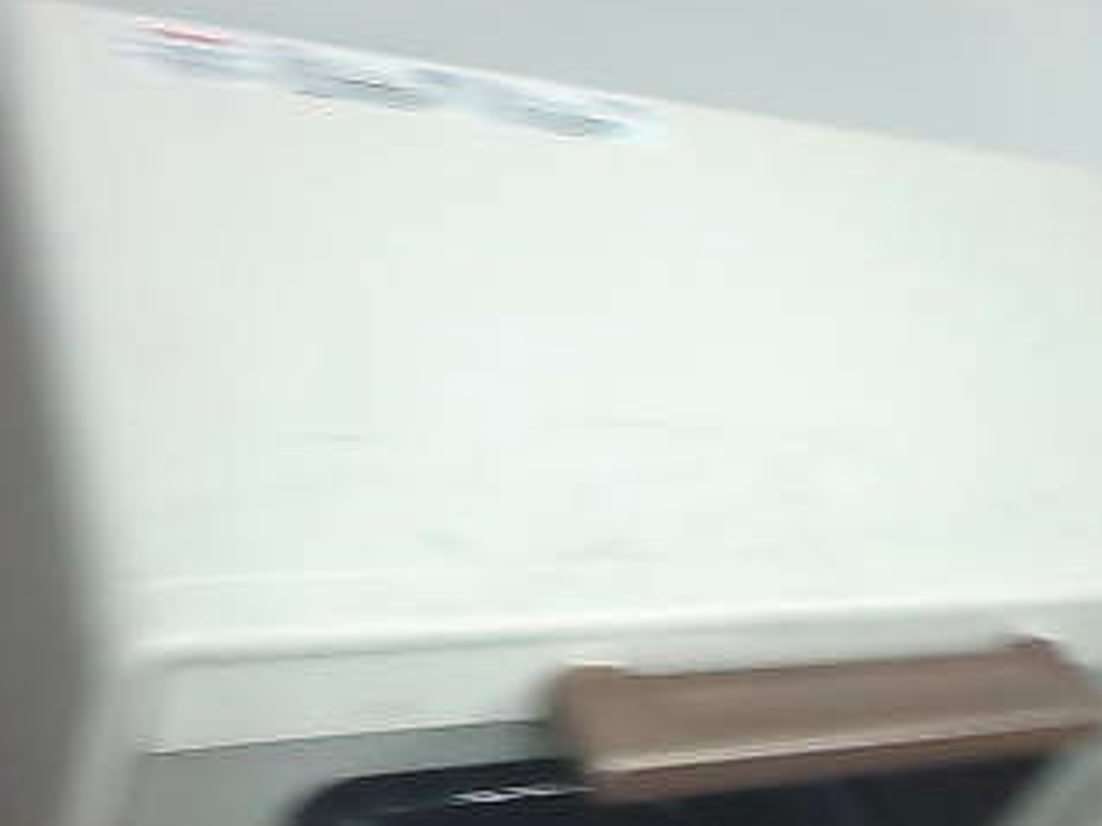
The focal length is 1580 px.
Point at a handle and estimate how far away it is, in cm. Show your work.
Location: (834, 715)
Endpoints: (824, 664), (832, 779)
Apparent size = √((832 - 824)² + (779 - 664)²) = 115 px
True size ≈ 2.5 cm
Depth = focal length · true size / apparent size = 1580 · 2.5 / 115 = 34.3 cm
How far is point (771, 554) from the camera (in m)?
0.335
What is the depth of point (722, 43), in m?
0.833
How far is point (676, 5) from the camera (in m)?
0.804
